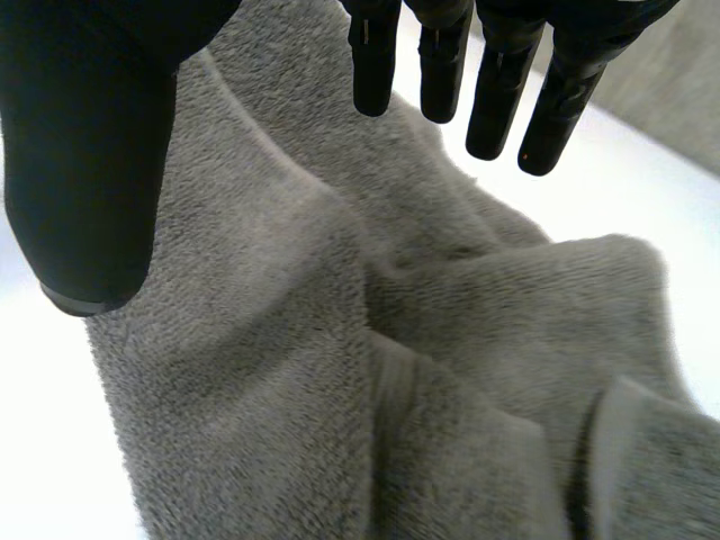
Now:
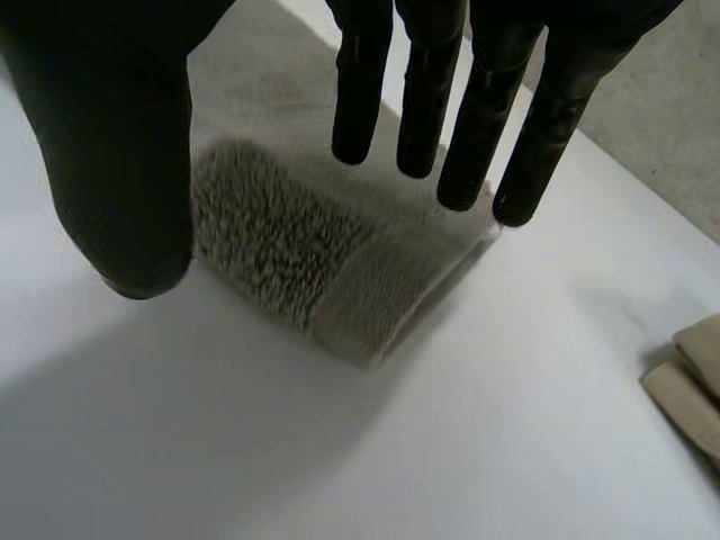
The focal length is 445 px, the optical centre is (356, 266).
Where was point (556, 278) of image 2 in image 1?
out of view
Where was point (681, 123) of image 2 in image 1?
out of view
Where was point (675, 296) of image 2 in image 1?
out of view
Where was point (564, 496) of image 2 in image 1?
out of view
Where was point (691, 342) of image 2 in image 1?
out of view
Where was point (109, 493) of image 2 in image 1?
out of view
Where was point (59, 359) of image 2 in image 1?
out of view
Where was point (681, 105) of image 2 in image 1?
out of view
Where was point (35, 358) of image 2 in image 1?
out of view
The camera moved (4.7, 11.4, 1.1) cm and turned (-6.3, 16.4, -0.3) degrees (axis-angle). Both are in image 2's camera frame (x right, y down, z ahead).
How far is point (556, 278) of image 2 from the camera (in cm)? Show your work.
In image 1: out of view, so can't triangulate
Estimated depth ≈ 26.3 cm
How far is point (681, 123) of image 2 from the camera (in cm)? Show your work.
In image 1: out of view, so can't triangulate
Estimated depth ≈ 53.6 cm
